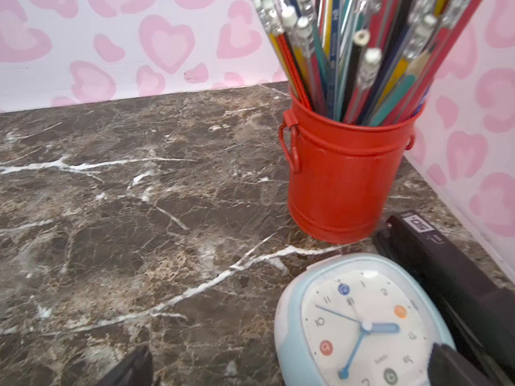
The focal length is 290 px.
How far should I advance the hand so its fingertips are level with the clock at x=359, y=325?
About 5.3 cm along the axis.
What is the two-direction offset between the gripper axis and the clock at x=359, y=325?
Move the gripper 4.0 cm right and 6.0 cm down.
